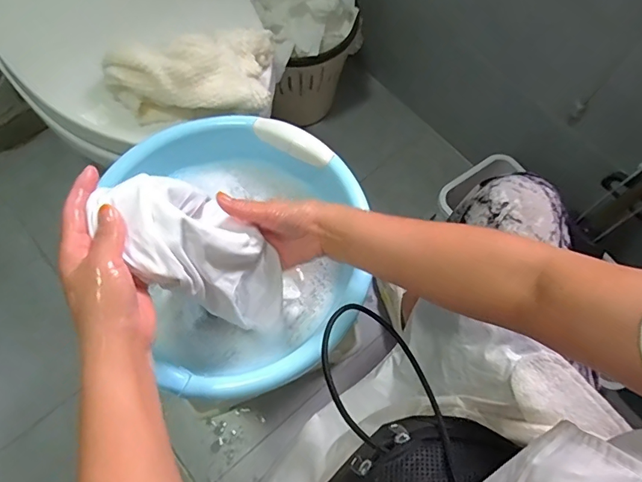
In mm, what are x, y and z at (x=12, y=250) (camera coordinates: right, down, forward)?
(-672, 22, 991)

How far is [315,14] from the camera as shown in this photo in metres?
0.861

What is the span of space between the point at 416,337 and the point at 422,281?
0.719 feet

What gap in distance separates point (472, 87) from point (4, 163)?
3.553 feet

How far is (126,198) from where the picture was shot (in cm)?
36.8

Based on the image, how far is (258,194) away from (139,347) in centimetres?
32.7

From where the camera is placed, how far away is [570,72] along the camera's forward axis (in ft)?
2.674

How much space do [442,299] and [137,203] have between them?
277mm

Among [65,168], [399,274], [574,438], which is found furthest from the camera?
[65,168]

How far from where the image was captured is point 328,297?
1.879 ft

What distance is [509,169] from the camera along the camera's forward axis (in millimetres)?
898

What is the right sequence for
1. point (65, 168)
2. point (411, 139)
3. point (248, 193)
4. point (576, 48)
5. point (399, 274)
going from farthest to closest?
point (411, 139)
point (65, 168)
point (576, 48)
point (248, 193)
point (399, 274)

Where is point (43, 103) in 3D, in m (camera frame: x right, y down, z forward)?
(-0.391, -0.193, 0.641)

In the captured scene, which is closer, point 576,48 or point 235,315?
point 235,315

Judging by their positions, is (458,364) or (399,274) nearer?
(399,274)

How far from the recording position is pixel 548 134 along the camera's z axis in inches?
36.15

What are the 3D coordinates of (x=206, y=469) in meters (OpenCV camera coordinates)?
(-0.213, 0.423, 0.846)

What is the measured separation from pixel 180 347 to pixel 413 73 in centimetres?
84.5

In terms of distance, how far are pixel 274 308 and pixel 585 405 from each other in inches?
13.19

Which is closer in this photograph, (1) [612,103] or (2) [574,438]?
(2) [574,438]

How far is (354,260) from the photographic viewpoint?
0.457 m

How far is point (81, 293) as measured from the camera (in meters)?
0.324

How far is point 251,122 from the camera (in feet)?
1.994
